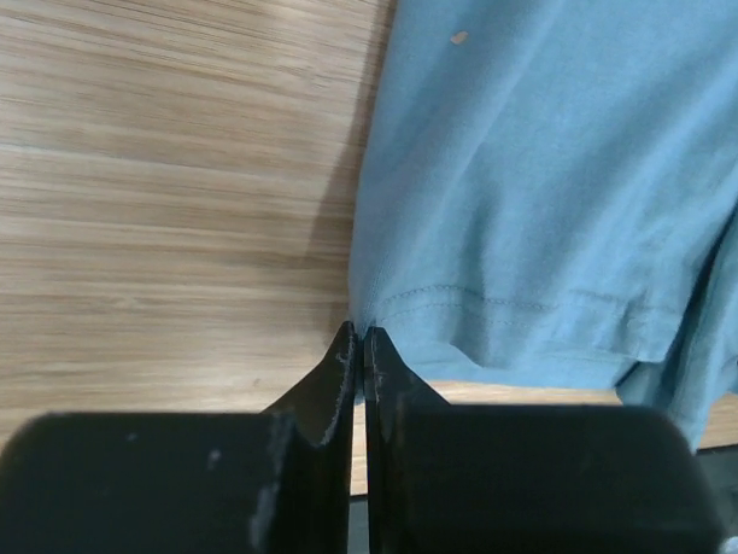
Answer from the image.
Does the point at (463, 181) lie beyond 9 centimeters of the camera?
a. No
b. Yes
b.

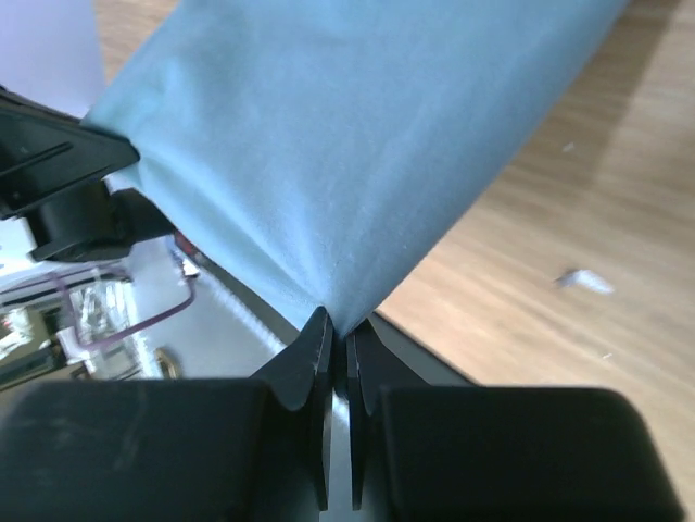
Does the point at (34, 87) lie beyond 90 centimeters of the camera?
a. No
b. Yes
a.

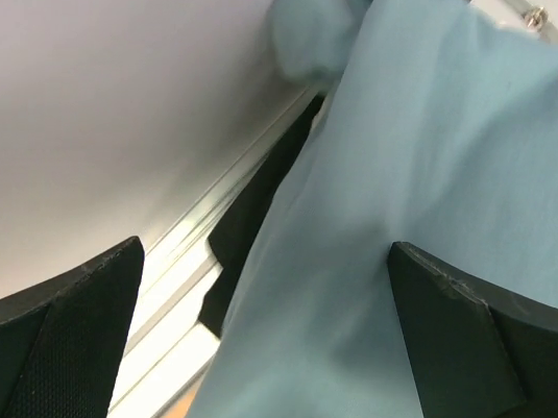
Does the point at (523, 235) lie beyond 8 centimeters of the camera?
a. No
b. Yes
b.

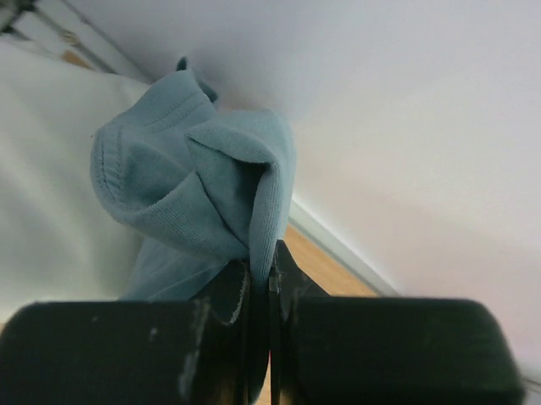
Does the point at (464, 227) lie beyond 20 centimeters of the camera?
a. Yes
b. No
a.

